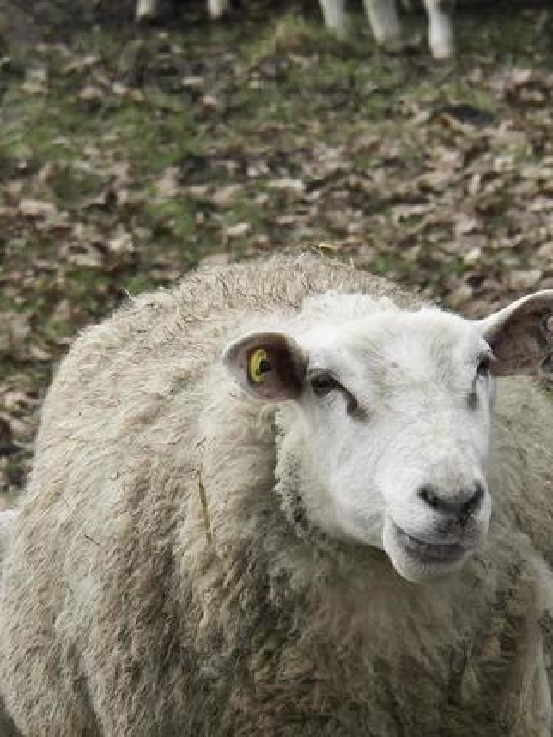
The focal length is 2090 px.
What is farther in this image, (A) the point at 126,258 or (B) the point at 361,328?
(A) the point at 126,258

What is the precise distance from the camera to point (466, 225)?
10352 mm

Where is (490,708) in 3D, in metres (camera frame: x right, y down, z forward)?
(0.44, 0.70, 4.26)

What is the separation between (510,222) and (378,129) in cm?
178

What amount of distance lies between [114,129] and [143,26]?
223 centimetres

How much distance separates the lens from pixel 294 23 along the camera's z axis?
1393cm

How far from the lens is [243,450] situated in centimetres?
426

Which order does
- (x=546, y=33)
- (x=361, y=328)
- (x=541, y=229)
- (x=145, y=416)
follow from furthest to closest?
(x=546, y=33)
(x=541, y=229)
(x=145, y=416)
(x=361, y=328)

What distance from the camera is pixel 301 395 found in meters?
4.03

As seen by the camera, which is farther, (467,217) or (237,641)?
(467,217)

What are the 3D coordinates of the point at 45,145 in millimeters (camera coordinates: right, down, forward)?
(-1328, -1282, 12221)

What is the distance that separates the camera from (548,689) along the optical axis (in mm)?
4470

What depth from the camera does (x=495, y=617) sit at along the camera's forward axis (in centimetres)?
424

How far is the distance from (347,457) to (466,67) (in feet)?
30.6

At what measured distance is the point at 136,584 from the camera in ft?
14.7

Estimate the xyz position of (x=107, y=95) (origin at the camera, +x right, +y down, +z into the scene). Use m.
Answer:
(-1.03, -1.66, 12.92)

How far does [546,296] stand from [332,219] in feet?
21.9

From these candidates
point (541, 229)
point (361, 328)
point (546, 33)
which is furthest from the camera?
point (546, 33)

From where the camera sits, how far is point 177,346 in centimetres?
498

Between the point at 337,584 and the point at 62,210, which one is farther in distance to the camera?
the point at 62,210

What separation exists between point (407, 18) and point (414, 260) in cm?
472

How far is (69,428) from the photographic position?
5263mm

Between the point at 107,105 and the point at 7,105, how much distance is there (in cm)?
63
